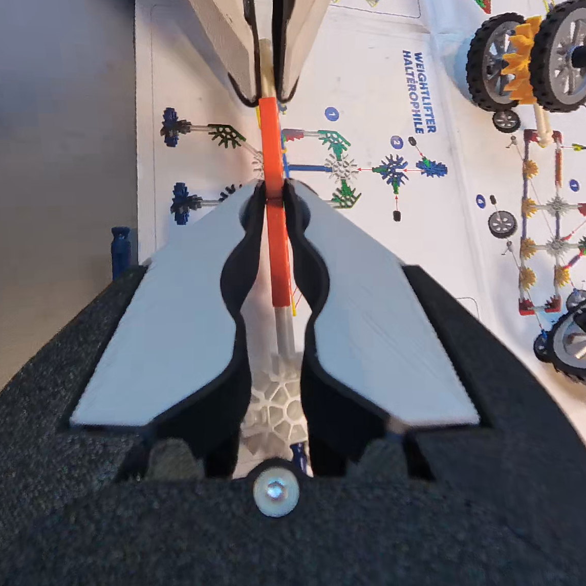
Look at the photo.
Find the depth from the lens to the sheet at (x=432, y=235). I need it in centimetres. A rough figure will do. Around 18 centimetres.
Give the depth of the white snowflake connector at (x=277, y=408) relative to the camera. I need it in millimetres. Around 157 millimetres.
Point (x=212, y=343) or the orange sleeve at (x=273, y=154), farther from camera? The orange sleeve at (x=273, y=154).
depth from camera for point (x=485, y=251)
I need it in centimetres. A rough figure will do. Around 19 centimetres.
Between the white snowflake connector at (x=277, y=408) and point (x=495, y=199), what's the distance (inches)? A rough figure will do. Around 6 inches.
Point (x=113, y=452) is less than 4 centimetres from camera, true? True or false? False.
